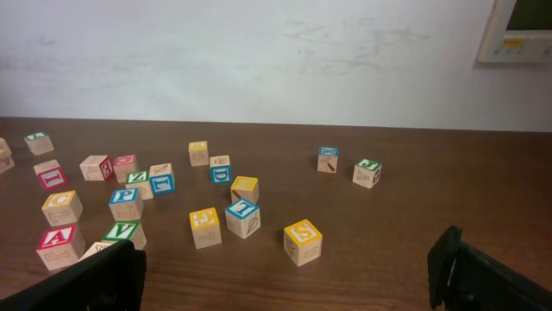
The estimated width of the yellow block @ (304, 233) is 29 mm.
